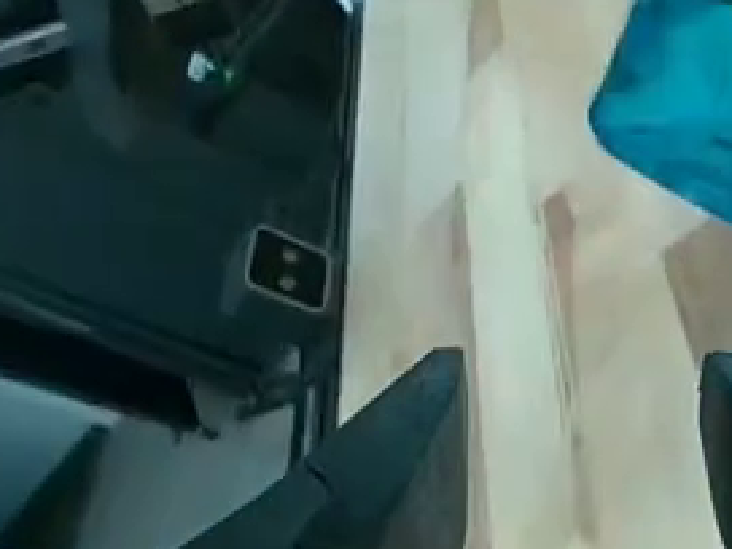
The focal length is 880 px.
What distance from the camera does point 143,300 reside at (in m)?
2.528

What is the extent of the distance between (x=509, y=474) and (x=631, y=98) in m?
0.165

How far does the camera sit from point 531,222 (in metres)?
0.332

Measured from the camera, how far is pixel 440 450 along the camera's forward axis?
82 mm

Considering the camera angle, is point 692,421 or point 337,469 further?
point 692,421

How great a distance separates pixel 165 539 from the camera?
292.7 centimetres

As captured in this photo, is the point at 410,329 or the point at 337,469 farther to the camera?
the point at 410,329

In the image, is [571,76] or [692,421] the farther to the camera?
[571,76]

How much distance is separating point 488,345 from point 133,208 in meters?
2.313

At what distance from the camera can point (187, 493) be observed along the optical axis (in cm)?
294.8

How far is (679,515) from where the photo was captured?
21.3 centimetres

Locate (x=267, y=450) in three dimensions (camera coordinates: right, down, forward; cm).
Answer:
(-26.2, 49.6, 257.8)

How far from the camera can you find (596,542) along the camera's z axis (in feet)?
0.768

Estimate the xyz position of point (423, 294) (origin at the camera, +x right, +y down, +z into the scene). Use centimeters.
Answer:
(2.7, 0.9, 38.3)

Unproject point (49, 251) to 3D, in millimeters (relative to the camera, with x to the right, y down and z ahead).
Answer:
(-798, -64, 2415)

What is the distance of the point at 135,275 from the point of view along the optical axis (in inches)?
99.35

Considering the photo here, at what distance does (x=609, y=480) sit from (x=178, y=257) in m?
2.421

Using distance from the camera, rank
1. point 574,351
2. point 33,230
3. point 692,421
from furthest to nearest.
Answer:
1. point 33,230
2. point 574,351
3. point 692,421

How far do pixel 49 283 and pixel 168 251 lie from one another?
12.41 inches

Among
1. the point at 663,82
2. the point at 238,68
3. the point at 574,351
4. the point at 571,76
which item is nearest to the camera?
the point at 663,82

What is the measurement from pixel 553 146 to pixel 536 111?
0.029 m

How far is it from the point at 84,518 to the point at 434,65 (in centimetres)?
357.7

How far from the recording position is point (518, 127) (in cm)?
37.3
